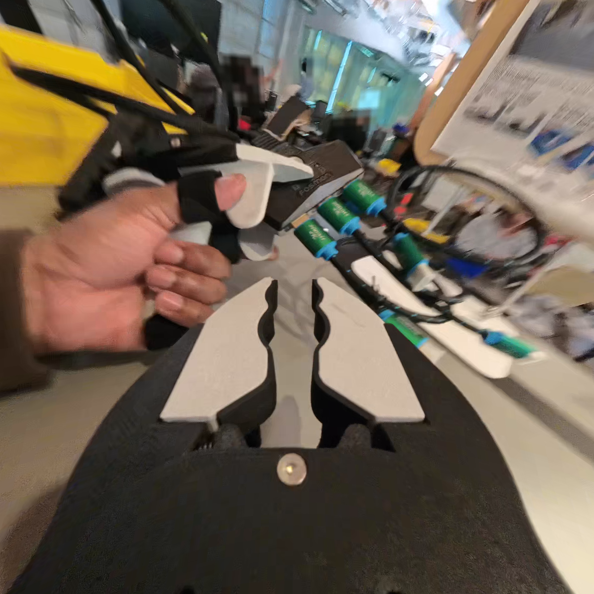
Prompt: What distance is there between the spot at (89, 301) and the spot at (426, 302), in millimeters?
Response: 215

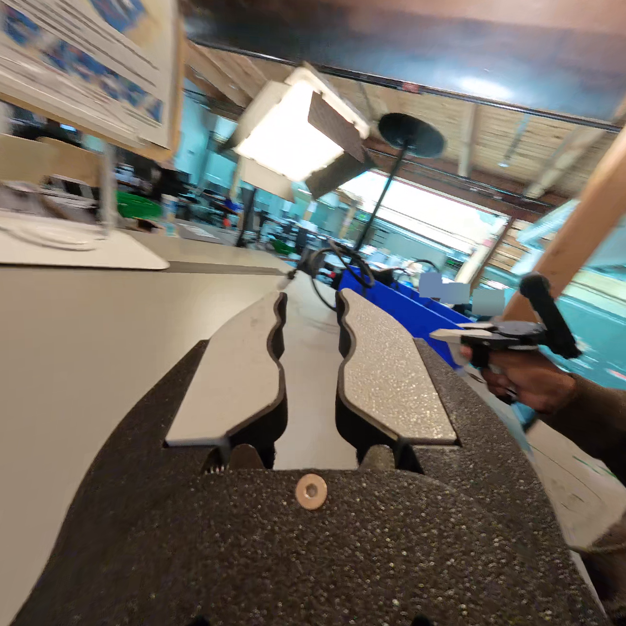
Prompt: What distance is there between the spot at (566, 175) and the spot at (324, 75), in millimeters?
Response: 4117

